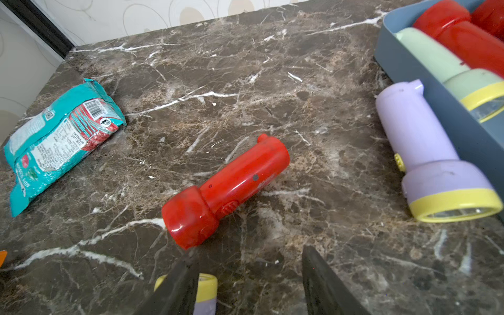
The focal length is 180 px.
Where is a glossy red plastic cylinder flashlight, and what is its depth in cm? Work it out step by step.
Location: (226, 191)
Opposite edges: (169, 232), (286, 150)
Apparent size = √((286 − 169)² + (232 − 150)²) = 143 px
Real size ≈ 11.8 cm
Depth = focal length × real size / apparent size = 180 × 11.8 / 143 = 14.9 cm
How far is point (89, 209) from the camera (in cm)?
20.7
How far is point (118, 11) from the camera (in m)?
0.384
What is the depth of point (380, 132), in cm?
19.2
